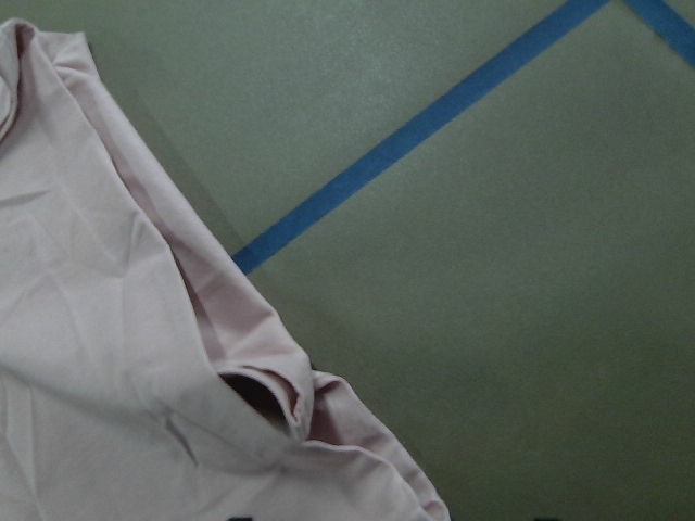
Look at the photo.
From where the picture was taken, the surface at (x=522, y=242) is about 0.174 metres away.
Out of the surface at (x=484, y=142) and the surface at (x=143, y=123), the one further from the camera is the surface at (x=143, y=123).
The depth of the surface at (x=384, y=350) is 0.177 metres.
The surface at (x=42, y=365) has a depth from the camera of 0.199 metres.
The camera is separated from the surface at (x=176, y=49) by 0.222 metres.
The z-distance from the camera to the surface at (x=22, y=422) is 0.201 metres.
